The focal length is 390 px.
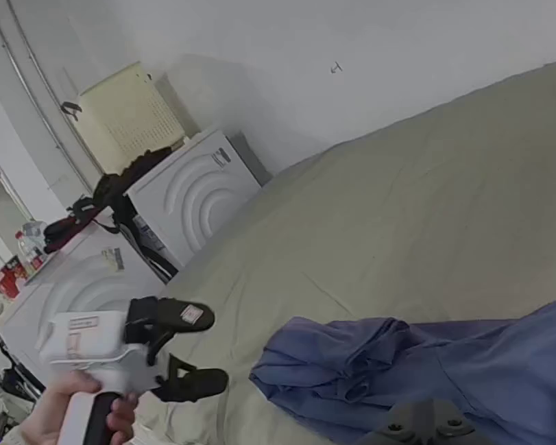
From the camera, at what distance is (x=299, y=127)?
166.6 centimetres

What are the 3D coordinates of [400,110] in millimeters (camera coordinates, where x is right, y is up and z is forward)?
(426, 415, 1341)

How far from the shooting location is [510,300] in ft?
1.057

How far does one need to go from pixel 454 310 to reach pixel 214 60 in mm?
1677

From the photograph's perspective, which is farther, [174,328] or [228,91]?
[228,91]

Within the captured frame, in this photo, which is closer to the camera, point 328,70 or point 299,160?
point 328,70

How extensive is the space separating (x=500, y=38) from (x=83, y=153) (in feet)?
7.280

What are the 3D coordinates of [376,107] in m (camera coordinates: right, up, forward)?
(0.348, 0.433, 1.395)

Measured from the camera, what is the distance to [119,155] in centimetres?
170.0

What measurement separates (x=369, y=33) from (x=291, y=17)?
33.0 cm

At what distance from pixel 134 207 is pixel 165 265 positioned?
9.77 inches

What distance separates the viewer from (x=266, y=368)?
16.36 inches

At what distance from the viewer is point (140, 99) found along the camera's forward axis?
5.870 feet

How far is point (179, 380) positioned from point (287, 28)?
1.354 m

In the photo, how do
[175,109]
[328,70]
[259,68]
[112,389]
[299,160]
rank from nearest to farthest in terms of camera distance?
[112,389] → [328,70] → [259,68] → [299,160] → [175,109]

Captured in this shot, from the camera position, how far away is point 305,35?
139.6 cm

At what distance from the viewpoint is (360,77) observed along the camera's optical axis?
1.364 m

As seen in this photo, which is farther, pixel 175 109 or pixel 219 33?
pixel 175 109

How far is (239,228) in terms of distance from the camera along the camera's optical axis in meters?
1.289

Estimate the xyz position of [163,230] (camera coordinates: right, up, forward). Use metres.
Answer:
(-0.442, -0.025, 1.487)

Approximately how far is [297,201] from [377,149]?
0.890ft

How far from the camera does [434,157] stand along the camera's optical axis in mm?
745

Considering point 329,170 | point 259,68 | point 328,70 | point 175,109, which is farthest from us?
point 175,109
